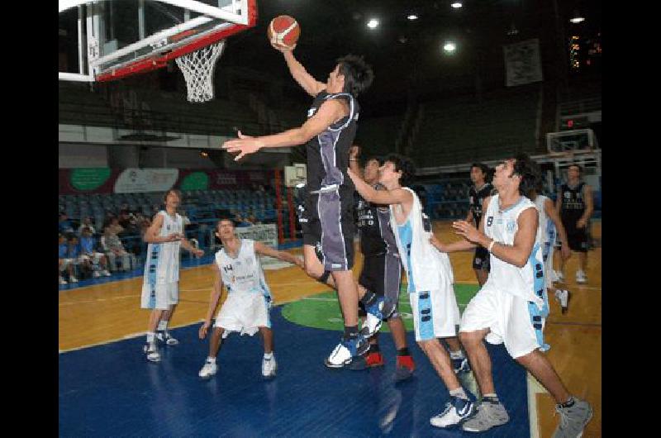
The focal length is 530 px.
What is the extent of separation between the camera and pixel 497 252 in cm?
337

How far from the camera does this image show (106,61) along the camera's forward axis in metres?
6.08

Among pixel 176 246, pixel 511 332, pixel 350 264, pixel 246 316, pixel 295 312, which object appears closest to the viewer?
pixel 511 332

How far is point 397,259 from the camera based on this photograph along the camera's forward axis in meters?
4.95

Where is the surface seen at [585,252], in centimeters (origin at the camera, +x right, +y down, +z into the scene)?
(436, 57, 914)

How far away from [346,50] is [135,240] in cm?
1403

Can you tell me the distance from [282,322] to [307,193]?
10.8ft

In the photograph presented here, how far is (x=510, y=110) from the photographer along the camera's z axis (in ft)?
91.9

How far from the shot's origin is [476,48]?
2791 centimetres

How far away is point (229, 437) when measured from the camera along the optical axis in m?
3.52

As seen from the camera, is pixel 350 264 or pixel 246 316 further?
pixel 246 316

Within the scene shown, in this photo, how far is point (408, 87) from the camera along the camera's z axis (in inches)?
1214

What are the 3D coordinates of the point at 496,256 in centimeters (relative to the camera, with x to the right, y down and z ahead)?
(105, 24, 338)

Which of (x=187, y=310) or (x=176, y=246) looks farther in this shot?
(x=187, y=310)

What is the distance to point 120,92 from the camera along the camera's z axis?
21.0 metres

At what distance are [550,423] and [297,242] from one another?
14.8 m

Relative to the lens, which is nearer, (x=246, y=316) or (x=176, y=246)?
(x=246, y=316)

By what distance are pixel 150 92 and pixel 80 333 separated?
1798cm

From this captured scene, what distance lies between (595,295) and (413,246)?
5.30 metres

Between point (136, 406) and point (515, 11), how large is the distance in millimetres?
23882

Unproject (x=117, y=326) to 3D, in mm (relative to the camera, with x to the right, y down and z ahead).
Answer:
(-2946, 1482, 7402)

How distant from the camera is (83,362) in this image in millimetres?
5559

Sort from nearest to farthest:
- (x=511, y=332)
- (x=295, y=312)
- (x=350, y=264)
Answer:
(x=511, y=332)
(x=350, y=264)
(x=295, y=312)
